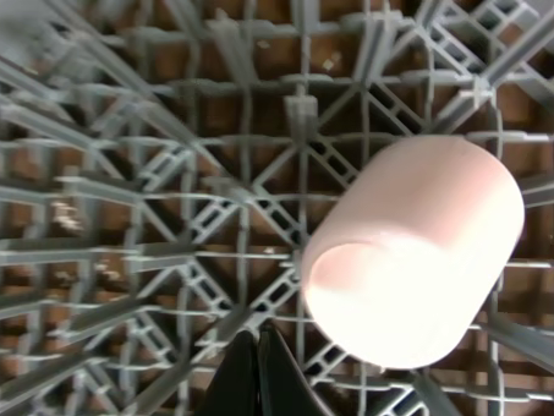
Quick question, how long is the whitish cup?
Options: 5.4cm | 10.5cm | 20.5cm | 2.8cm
10.5cm

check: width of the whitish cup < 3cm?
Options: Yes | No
No

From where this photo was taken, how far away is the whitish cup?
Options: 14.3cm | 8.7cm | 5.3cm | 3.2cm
14.3cm

